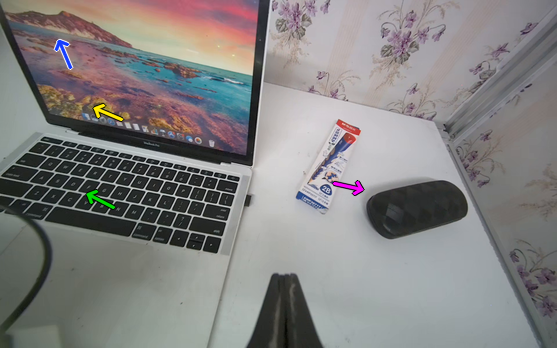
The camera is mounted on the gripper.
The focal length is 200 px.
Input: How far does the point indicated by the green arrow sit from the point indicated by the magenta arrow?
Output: 36.9 centimeters
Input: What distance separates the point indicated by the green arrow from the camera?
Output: 23.5 centimeters
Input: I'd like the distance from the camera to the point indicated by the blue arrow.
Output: 22.2 centimeters
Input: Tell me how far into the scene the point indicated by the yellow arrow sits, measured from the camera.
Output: 26.1 centimeters
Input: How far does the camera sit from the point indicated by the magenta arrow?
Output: 30.9 centimeters
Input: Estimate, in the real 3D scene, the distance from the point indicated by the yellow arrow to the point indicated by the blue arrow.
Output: 7.1 centimeters
